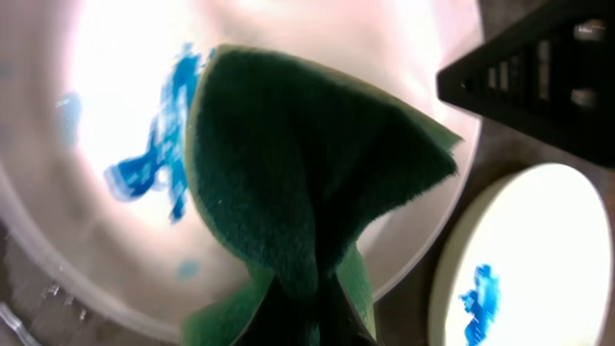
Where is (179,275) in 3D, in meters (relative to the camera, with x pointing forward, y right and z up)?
(0.129, -0.053, -0.042)

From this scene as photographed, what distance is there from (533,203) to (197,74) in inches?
9.32

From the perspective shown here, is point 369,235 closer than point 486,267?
Yes

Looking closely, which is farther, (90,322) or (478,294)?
(478,294)

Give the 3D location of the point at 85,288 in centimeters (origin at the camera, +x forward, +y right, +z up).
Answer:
(11.5, -8.3, -4.3)

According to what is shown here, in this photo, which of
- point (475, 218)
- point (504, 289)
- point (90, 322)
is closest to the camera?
point (90, 322)

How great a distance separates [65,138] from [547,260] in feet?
1.039

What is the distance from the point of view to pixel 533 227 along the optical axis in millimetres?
228

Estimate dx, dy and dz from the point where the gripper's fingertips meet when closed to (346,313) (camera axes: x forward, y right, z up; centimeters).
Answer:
(-3.0, 0.9, 0.4)

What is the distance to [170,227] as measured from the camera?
4.85 inches

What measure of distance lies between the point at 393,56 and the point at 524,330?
9.55 inches

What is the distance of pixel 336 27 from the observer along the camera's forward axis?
0.454 ft

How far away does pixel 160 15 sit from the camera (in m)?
0.105

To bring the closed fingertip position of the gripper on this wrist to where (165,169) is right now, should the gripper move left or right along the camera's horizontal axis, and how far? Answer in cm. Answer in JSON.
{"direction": "left", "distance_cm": 5.3}

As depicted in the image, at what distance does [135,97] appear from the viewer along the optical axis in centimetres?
10.8

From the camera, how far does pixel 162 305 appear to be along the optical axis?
12.8 cm

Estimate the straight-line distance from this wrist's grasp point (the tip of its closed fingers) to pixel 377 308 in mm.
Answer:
110

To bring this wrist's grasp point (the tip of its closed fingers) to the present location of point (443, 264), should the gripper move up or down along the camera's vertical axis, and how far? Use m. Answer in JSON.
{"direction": "down", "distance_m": 0.024}

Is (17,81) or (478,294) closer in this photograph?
(17,81)

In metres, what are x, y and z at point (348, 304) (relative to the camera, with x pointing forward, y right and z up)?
(0.069, 0.009, -0.029)

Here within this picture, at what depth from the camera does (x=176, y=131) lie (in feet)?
0.384

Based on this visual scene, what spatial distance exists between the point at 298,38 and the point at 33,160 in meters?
0.106

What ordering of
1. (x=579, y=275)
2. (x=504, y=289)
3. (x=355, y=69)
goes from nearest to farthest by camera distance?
(x=355, y=69) < (x=504, y=289) < (x=579, y=275)

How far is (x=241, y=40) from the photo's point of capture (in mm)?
121

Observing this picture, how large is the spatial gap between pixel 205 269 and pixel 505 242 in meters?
0.201

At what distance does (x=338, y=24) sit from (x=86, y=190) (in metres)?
0.121

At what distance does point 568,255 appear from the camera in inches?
9.88
